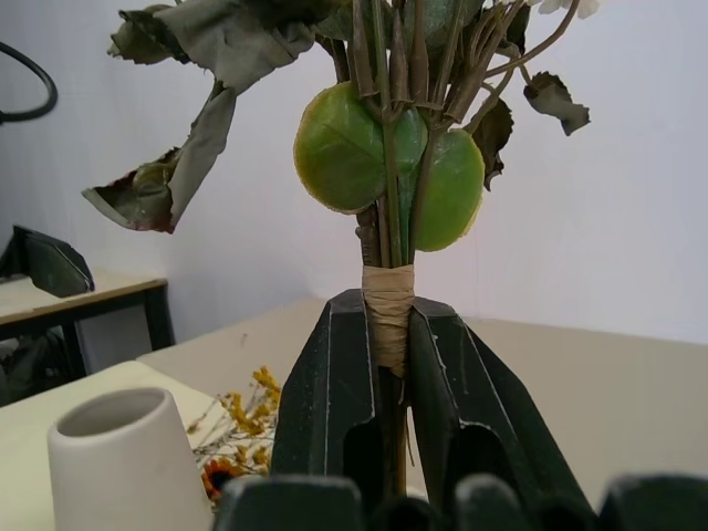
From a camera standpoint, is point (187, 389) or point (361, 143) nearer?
point (361, 143)

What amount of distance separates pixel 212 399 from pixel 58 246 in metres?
0.38

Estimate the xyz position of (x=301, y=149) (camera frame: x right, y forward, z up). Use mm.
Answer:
(-10, 87, 23)

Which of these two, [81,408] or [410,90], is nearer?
[410,90]

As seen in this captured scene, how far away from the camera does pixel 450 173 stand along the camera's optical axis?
90 millimetres

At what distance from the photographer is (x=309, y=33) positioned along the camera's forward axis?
0.257 feet

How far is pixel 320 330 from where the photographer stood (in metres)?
0.08

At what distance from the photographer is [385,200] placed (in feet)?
0.29

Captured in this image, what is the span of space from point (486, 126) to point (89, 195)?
92mm

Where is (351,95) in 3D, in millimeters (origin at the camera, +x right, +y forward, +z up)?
(0, 84, 33)

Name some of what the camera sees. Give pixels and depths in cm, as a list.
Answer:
- paper-wrapped binding (387, 311): 8.7 cm

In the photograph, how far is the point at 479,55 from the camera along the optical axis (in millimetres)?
90

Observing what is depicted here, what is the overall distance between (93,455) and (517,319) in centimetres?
57.1

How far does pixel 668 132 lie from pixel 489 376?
1.830 ft

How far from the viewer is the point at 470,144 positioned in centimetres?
9.4

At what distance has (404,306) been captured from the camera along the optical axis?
87 millimetres

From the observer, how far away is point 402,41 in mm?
80
